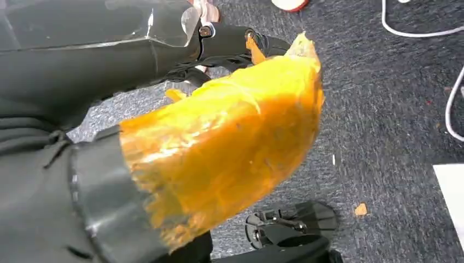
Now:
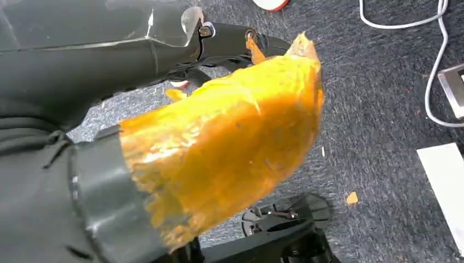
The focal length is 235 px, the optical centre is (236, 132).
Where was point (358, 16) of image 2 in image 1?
[379, 22]
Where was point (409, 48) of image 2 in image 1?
[432, 58]
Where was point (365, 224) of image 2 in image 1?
[372, 238]
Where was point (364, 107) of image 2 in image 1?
[379, 116]
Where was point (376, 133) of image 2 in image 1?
[391, 145]
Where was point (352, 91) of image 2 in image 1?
[367, 99]
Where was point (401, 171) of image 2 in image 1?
[415, 186]
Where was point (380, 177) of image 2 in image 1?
[392, 190]
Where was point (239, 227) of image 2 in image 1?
[242, 229]
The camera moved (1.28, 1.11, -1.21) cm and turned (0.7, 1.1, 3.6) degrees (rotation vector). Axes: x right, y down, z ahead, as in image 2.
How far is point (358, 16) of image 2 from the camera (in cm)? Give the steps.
In image 1: (379, 22)
Lens distortion: small
Corrected for the turn = (379, 22) rotated by (-0.7, -1.1, -3.6) degrees = (365, 18)
Shift in x = 365 - 358 = 7 px, too small to triangulate
Depth ~ 58.4 cm
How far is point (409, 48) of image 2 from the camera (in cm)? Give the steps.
In image 1: (432, 58)
Lens distortion: small
Corrected for the turn = (432, 58) rotated by (-0.7, -1.1, -3.6) degrees = (419, 50)
Shift in x = 419 - 409 = 10 px
Pixels from centre = 419 - 236 = 183 px
Depth = (focal length * move right - pixels from centre * move ahead) / shift = (235 * 1.28 - 183 * (-1.21)) / 10 = (300.8 - (-221.43)) / 10 = 522.23 / 10 = 52.2 cm
